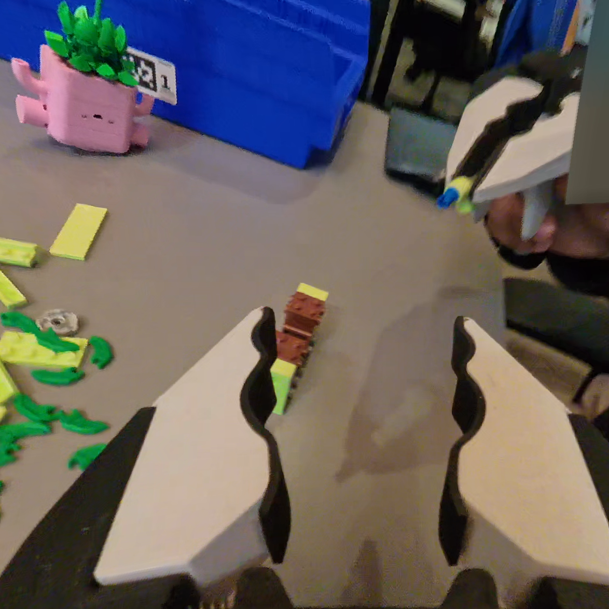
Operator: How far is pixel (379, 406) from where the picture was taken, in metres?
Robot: It's about 0.222 m away.
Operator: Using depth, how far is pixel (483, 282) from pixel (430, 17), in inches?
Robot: About 80.2 in, straight-line.
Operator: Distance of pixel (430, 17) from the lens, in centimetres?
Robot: Depth: 191.5 cm.
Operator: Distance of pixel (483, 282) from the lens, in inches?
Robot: Roughly 13.0 in.
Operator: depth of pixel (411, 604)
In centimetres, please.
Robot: It's about 15.2 cm away.
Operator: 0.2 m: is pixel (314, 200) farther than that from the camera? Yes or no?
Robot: Yes.
